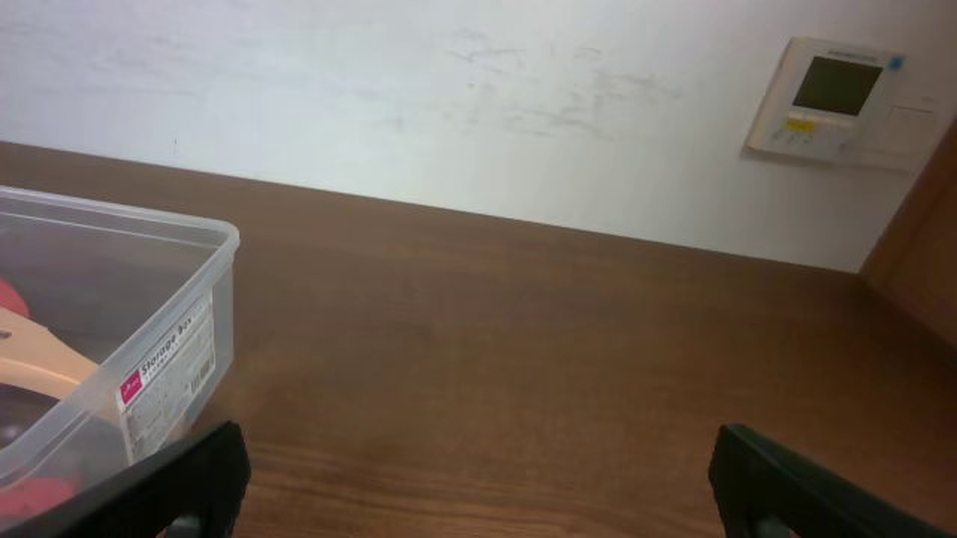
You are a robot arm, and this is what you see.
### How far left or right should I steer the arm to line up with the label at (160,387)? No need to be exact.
left by 153mm

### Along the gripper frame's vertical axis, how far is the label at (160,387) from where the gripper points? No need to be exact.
down by 79mm

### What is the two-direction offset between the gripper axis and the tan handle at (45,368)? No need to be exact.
left by 231mm; down by 85mm

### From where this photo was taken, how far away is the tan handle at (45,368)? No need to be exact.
roughly 258mm

